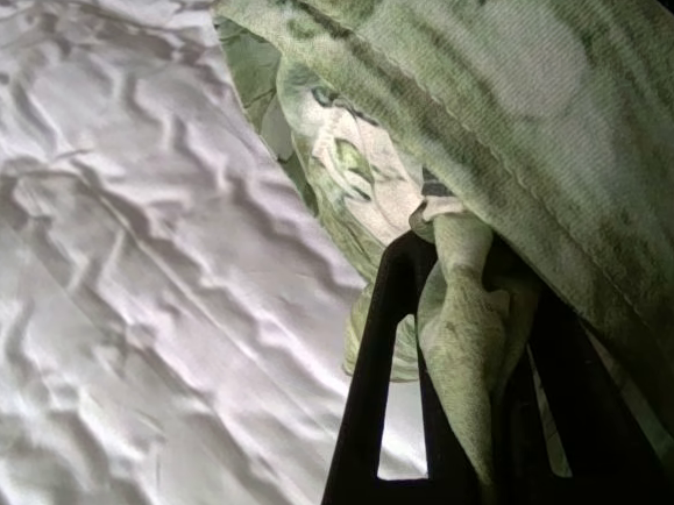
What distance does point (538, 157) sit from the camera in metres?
0.093

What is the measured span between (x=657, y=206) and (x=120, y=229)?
0.513 m

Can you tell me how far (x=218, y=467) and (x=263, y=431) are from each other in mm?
35

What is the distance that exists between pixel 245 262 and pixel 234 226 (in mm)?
33

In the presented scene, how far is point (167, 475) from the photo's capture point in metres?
0.468

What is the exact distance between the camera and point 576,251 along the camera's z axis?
0.092 metres

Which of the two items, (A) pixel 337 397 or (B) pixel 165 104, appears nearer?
(A) pixel 337 397

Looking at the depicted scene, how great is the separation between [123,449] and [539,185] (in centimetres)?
44.1

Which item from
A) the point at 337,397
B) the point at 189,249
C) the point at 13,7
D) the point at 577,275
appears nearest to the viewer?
the point at 577,275

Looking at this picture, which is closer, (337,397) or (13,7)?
(337,397)

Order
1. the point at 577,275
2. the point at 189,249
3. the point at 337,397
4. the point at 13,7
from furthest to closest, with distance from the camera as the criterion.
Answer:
the point at 13,7 → the point at 189,249 → the point at 337,397 → the point at 577,275

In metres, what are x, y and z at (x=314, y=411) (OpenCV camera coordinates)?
(-0.014, 0.100, 0.475)

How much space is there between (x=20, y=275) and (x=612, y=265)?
534mm

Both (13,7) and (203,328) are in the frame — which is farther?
(13,7)

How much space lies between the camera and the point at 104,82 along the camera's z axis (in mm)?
644

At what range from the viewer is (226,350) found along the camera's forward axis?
1.660 feet

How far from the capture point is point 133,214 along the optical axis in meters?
0.577

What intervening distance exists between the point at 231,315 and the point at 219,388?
5.0 cm

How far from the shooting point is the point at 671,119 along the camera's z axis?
9.8 centimetres

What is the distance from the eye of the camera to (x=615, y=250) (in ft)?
0.310

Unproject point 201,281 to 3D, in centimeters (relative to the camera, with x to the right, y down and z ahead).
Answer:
(-9.4, 2.1, 53.6)

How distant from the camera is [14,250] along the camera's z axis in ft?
1.878

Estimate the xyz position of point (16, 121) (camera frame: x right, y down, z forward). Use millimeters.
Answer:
(-260, -105, 642)
